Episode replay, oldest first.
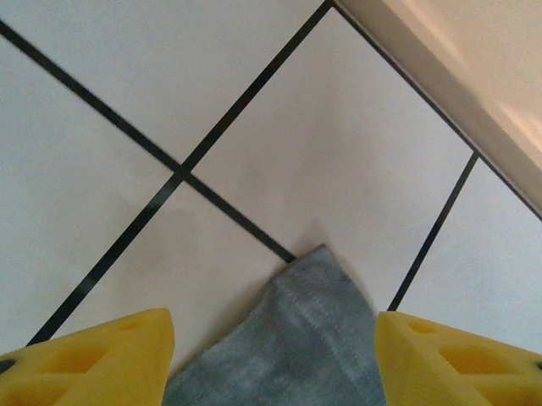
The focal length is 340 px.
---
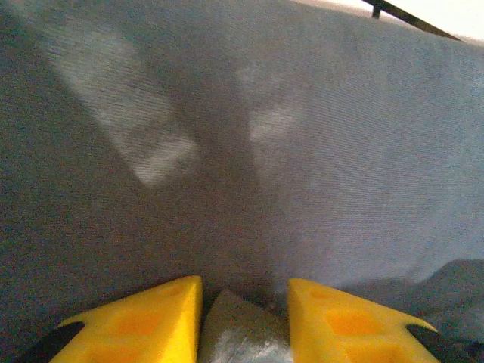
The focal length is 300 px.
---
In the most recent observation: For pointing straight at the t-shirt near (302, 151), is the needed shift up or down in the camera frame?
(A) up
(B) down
(A)
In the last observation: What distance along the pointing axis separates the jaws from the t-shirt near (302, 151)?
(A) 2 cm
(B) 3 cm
(B)
